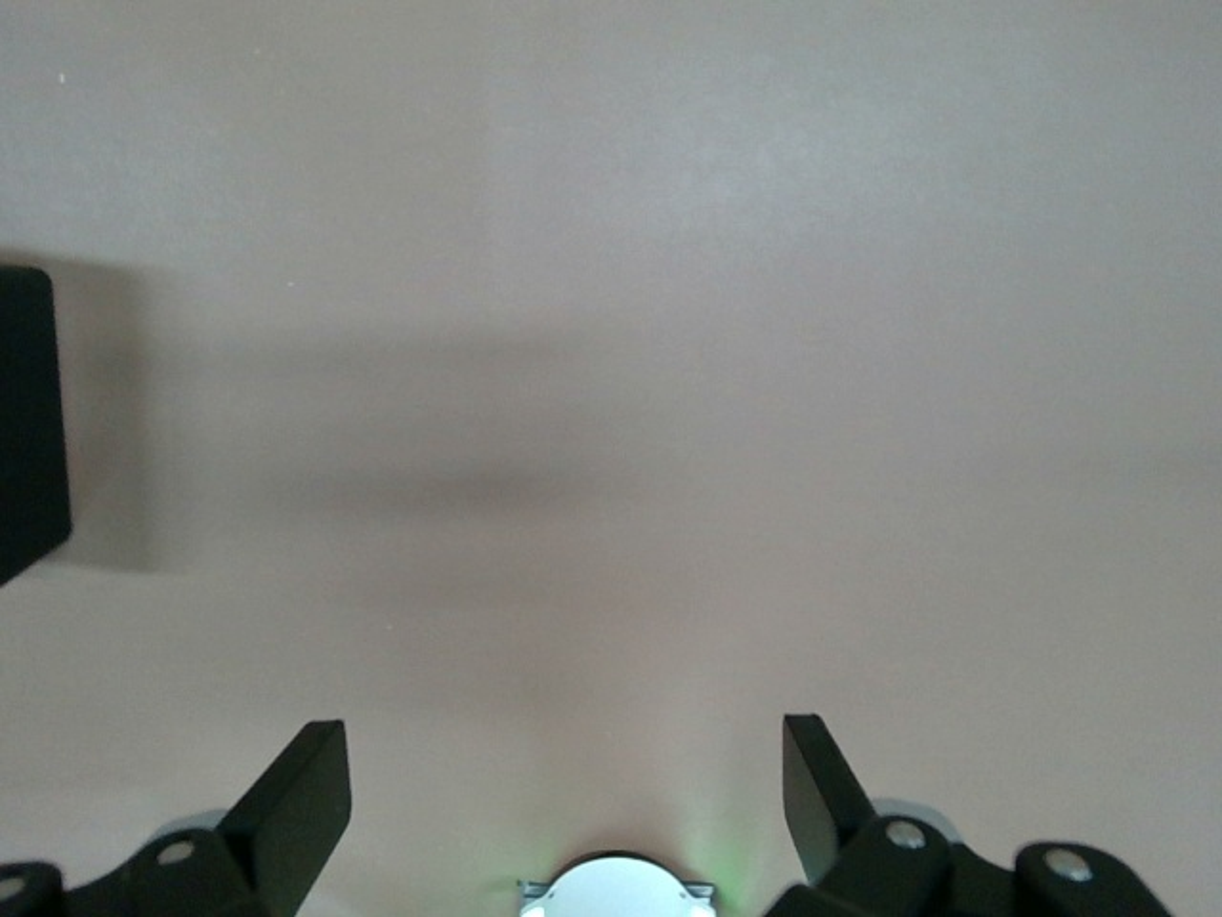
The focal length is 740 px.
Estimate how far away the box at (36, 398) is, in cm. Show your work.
Physical size ≈ 22.2 cm
Opposite edges: (36, 268), (36, 562)
Size in the image = 562 − 268 = 294 px
Distance from the camera = focal length × physical size ÷ size in the image = 740 × 22.2 ÷ 294 = 55.9 cm
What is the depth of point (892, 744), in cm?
65.6
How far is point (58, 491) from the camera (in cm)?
57.8
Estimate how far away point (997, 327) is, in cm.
54.9
